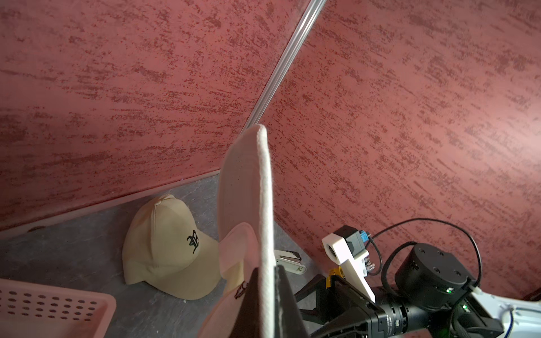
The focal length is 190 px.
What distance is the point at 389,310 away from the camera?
9.70 inches

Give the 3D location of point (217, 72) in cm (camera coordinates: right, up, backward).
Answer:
(-13.6, 23.9, -50.9)

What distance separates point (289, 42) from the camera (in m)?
0.686

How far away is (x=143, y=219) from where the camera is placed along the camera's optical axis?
15.69 inches

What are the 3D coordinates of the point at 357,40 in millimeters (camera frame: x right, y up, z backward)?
(294, 393, -628)

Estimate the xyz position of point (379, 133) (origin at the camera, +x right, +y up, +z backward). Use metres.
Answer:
(0.375, 0.109, -0.640)

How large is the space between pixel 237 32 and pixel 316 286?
1.777 feet

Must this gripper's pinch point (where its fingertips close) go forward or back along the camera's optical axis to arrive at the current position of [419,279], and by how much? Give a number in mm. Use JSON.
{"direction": "forward", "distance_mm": 149}

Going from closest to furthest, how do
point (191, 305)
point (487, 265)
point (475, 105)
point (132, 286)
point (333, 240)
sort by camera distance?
point (333, 240) < point (132, 286) < point (191, 305) < point (475, 105) < point (487, 265)

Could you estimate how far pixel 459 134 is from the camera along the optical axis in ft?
1.825

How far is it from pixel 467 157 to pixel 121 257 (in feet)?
3.058

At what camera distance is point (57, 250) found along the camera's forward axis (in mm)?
354

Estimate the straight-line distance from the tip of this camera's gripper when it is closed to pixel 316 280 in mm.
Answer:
249

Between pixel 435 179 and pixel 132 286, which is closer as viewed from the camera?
pixel 132 286

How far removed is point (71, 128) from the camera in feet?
1.085

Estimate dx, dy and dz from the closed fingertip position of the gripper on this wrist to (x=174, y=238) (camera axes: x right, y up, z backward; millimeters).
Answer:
(-202, -93, -314)

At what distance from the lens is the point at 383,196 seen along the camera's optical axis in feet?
2.169

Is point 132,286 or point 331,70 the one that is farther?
point 331,70

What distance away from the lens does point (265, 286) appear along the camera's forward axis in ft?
0.225

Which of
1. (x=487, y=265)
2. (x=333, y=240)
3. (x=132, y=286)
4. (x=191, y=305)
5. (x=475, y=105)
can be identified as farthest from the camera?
(x=487, y=265)

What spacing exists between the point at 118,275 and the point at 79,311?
0.097 m

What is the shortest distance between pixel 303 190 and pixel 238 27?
0.560 metres

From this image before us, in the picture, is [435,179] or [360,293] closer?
[360,293]

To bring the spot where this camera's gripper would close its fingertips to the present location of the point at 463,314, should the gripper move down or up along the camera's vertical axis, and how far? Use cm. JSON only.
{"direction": "down", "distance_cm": 12.8}

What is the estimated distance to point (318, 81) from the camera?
0.696 m

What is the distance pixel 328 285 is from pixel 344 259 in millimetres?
77

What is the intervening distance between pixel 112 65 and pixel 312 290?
1.547ft
